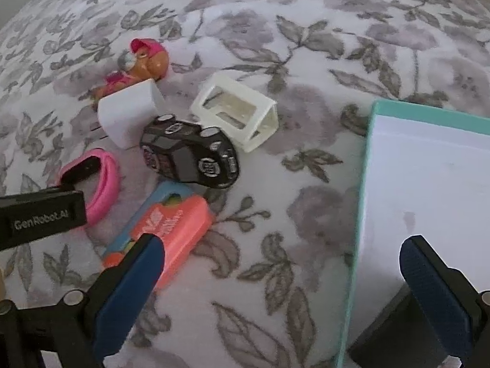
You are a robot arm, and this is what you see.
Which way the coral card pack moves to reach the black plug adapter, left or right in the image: right.
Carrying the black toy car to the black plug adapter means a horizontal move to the right in the frame.
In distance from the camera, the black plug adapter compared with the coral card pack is closer.
